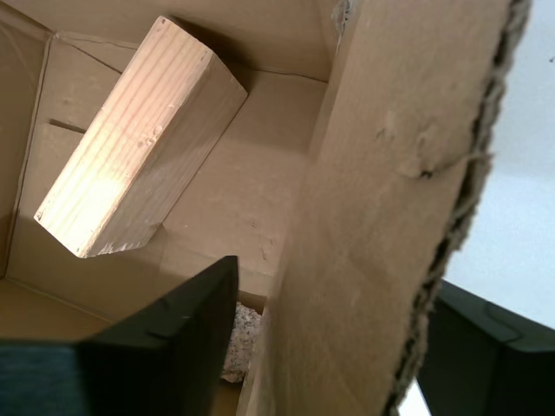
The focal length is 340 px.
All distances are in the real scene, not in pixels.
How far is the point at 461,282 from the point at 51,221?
0.228 meters

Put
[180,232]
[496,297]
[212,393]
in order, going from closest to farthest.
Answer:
1. [212,393]
2. [496,297]
3. [180,232]

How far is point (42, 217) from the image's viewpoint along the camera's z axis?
6.84 inches

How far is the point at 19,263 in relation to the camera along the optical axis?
0.257m

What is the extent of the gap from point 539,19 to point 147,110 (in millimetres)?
212

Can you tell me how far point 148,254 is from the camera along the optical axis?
0.230m

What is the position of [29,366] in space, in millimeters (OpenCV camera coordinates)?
(-27, 16, 36)

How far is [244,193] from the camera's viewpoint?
8.37 inches

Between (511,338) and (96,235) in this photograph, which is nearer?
(511,338)

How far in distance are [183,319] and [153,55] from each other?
5.64 inches

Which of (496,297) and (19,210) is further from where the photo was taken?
(19,210)

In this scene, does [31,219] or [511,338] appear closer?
[511,338]

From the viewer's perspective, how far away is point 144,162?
166mm

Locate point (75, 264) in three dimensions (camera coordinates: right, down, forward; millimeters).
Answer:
(-151, 38, 246)

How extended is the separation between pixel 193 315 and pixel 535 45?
0.732ft

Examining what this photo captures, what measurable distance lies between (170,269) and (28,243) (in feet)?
0.402

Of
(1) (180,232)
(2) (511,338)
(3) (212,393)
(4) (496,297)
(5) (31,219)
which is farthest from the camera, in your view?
(5) (31,219)

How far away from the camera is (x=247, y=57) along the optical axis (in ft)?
0.641

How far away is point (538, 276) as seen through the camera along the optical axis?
0.187 meters

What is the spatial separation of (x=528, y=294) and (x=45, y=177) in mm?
328

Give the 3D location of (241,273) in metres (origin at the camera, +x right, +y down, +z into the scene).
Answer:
(-0.026, 0.038, 0.214)

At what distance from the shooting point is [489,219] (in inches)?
7.54

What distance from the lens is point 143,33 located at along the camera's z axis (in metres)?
0.203
